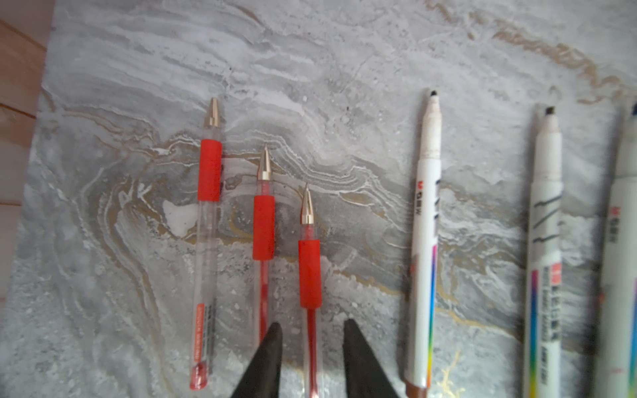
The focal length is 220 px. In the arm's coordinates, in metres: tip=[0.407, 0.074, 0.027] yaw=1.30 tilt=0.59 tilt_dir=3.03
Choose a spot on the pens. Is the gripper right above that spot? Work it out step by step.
Pens: at (264, 234)
Where the gripper would land: (312, 321)
Error right in the picture ≈ -0.023 m
Error up in the picture ≈ 0.039 m
Picture right, in the arm's axes = (cos(yaw), sin(yaw)) = (cos(1.30), sin(1.30)) = (0.267, 0.964)
Picture up, in the arm's axes = (-sin(yaw), cos(yaw)) = (-0.964, 0.267)
Move = error right · picture right + error up · picture up = -0.023 · (0.267, 0.964) + 0.039 · (-0.964, 0.267) = (-0.044, -0.012) m
New position = tip + move = (0.407, 0.074) + (-0.044, -0.012) = (0.363, 0.062) m
Length of the move = √((-0.044)² + (-0.012)²) = 0.046 m
Lined up (within 0.02 m)? 0.046 ≥ 0.02, so no
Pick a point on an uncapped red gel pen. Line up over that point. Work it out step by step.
Uncapped red gel pen: at (310, 272)
Where the gripper would land: (312, 321)
Error right in the picture ≈ 0.000 m
Error up in the picture ≈ 0.023 m
Picture right, in the arm's axes = (cos(yaw), sin(yaw)) = (cos(1.30), sin(1.30)) = (0.267, 0.964)
Picture up, in the arm's axes = (-sin(yaw), cos(yaw)) = (-0.964, 0.267)
Move = error right · picture right + error up · picture up = 0.000 · (0.267, 0.964) + 0.023 · (-0.964, 0.267) = (-0.022, 0.006) m
New position = tip + move = (0.407, 0.074) + (-0.022, 0.006) = (0.385, 0.080) m
Length of the move = √((-0.022)² + 0.006²) = 0.023 m
Lined up before moving (within 0.02 m)? 0.023 ≥ 0.02, so no
